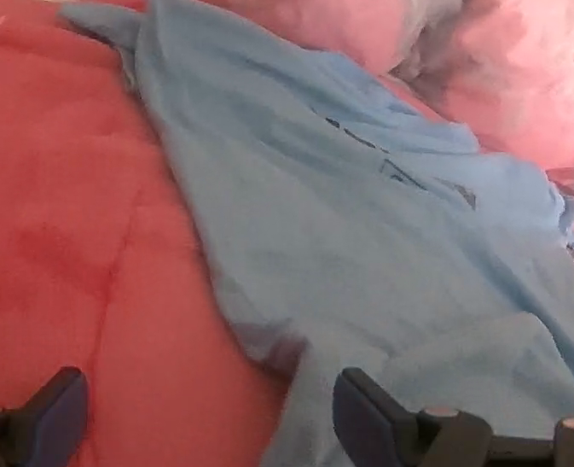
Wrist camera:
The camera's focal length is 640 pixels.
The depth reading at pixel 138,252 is 22.1 cm.
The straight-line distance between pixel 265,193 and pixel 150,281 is 11.2 cm.
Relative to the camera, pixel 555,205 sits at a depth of 65.4 cm.
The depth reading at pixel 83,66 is 32.4 cm.
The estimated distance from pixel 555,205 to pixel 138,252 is 55.6 cm.
